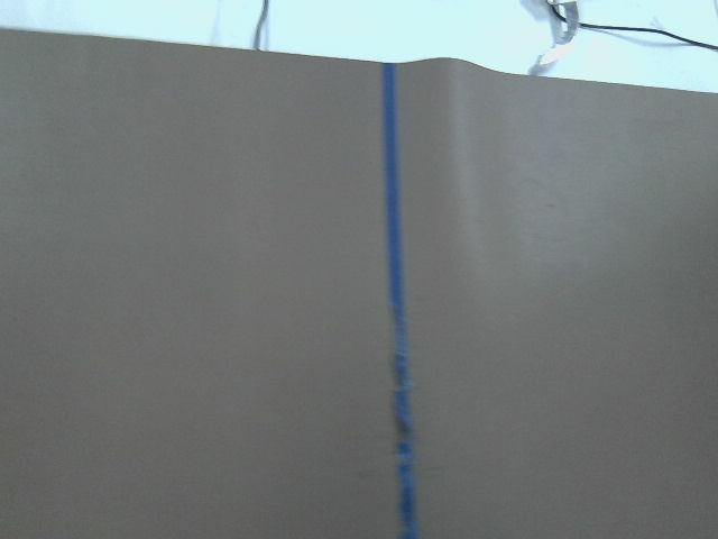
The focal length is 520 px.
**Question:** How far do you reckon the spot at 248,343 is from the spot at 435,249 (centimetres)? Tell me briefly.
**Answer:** approx 15.7 centimetres

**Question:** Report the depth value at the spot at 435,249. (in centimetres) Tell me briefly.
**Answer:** Roughly 40.2 centimetres from the viewpoint.

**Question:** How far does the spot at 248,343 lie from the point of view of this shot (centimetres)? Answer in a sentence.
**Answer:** I'd say 38.1 centimetres.

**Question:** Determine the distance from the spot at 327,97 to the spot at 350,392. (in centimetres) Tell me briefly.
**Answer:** About 24.5 centimetres.

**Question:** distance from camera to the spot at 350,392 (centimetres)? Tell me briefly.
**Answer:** Looks like 37.0 centimetres.

